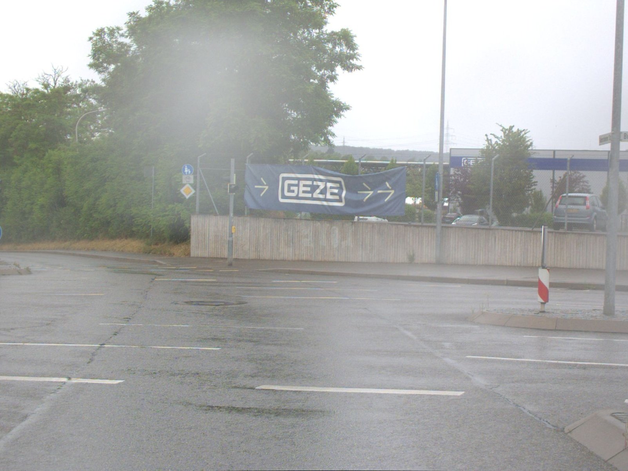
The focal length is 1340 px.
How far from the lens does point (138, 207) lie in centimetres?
6322

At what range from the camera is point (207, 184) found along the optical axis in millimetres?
47512

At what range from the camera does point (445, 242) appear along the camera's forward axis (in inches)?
1566

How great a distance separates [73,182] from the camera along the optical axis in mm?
79994

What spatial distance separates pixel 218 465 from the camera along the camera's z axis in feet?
26.7

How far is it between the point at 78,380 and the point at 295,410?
284cm

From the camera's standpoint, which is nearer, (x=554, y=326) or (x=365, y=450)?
(x=365, y=450)

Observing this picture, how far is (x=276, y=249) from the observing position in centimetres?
4461

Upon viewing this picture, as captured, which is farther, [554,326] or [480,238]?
[480,238]

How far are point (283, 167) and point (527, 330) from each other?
25.1 meters

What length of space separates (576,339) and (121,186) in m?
50.9

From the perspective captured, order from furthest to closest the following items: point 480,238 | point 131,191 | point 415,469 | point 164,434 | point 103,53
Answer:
1. point 131,191
2. point 103,53
3. point 480,238
4. point 164,434
5. point 415,469

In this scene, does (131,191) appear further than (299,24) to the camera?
Yes

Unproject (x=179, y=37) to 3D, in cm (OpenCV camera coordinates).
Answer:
(-497, -724, 4965)

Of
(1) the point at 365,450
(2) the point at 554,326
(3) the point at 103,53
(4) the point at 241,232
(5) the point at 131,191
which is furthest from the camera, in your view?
(5) the point at 131,191

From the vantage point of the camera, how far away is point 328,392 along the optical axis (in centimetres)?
1165

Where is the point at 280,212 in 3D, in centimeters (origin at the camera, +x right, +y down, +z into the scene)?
(-124, -85, 4940)

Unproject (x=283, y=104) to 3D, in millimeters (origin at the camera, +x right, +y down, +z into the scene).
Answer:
(-1135, -4820, 50000)

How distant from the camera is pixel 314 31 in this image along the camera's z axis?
5287 cm

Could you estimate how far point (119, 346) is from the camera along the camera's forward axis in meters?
15.6

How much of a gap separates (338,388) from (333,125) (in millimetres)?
38107

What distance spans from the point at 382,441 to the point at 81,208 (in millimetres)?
67086

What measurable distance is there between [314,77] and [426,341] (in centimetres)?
3244
